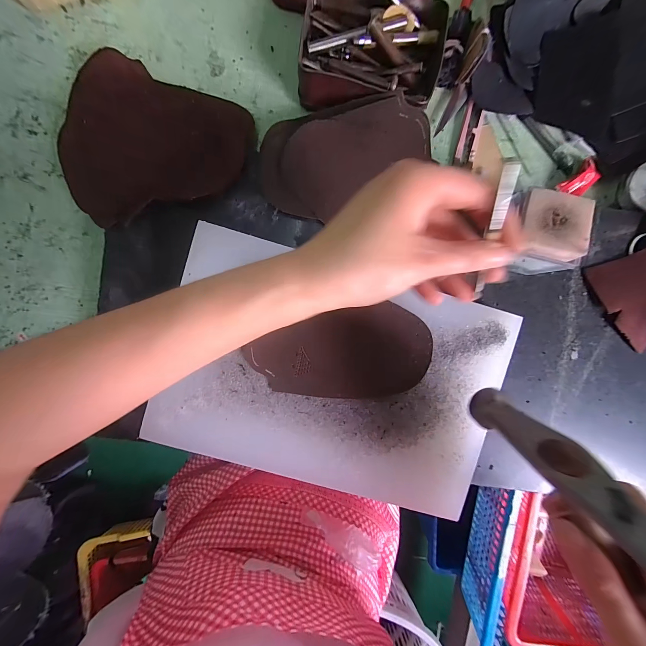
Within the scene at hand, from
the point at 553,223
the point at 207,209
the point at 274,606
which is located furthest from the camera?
the point at 207,209

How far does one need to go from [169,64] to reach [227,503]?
19.16 inches

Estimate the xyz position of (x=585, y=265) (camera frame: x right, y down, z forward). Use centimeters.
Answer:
(26.1, -5.8, 27.4)

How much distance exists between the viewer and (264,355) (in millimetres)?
239

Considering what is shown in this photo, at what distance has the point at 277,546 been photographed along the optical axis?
29.3cm

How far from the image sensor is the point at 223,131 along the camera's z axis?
10.09 inches

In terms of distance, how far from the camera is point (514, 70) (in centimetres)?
27.2

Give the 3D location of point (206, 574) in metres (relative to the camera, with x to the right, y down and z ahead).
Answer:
(-0.097, 0.210, 0.230)

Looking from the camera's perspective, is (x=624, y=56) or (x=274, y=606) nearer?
(x=274, y=606)

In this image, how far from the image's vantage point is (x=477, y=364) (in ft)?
0.814

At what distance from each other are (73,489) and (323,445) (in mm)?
1231

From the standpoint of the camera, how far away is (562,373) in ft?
0.922

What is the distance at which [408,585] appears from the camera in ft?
3.192

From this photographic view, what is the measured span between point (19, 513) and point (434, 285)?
4.492ft

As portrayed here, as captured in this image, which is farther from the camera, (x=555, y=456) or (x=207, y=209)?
(x=207, y=209)

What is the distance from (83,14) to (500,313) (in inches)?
19.60

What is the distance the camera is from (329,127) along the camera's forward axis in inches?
9.92

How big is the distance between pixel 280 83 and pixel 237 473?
0.429 m

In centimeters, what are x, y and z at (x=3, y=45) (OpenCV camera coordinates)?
(-31.8, -27.6, 27.4)

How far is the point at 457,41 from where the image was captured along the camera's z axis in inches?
10.25

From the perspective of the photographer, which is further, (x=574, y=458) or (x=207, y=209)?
(x=207, y=209)

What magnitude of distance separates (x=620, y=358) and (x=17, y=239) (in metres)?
0.626

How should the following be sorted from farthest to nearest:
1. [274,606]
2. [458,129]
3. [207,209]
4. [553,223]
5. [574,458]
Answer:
[458,129] > [207,209] > [553,223] > [274,606] > [574,458]
